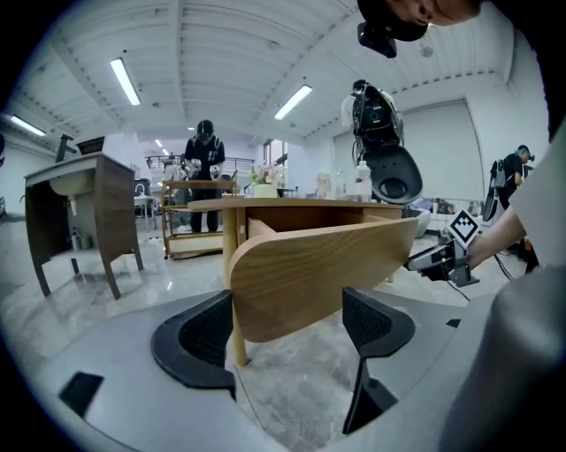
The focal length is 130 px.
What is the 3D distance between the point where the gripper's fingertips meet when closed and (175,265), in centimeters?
120.5

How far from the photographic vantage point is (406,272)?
718mm

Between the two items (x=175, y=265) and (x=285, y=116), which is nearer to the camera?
(x=175, y=265)

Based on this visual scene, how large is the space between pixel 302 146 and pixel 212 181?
4348 millimetres

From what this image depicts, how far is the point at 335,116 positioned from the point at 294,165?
7.649ft

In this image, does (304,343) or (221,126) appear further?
(221,126)

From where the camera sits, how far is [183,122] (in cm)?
241.0

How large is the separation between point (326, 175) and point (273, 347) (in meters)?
0.806

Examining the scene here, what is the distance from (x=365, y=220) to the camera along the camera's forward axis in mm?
379

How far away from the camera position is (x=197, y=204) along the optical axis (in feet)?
0.789

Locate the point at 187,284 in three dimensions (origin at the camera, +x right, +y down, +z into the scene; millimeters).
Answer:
(-593, 367, 666)

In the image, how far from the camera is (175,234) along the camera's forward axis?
115.0 centimetres

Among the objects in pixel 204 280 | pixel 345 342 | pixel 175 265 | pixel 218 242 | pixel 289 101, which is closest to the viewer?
pixel 345 342

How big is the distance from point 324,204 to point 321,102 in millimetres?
3604

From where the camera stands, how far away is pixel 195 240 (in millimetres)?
1038

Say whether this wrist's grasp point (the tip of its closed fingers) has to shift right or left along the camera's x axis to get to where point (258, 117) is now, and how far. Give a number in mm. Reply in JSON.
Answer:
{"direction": "left", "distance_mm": 725}

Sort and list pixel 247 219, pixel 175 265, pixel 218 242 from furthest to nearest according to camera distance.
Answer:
pixel 218 242
pixel 175 265
pixel 247 219

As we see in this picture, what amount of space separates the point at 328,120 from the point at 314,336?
4.469 meters

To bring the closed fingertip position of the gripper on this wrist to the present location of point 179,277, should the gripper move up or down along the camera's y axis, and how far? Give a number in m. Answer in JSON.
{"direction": "down", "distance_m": 0.302}

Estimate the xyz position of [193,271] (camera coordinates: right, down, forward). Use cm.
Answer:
(-66.3, 33.9, 82.1)

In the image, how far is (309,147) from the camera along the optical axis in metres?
4.192

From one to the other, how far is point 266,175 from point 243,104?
11.119 feet

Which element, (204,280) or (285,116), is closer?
(204,280)

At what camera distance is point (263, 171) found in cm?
53.9

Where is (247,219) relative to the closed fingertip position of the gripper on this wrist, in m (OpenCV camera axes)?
(-0.086, -0.064, 0.154)

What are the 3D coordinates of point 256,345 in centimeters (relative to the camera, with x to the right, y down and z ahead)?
(-9.2, 39.3, 33.9)

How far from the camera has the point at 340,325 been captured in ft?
1.382
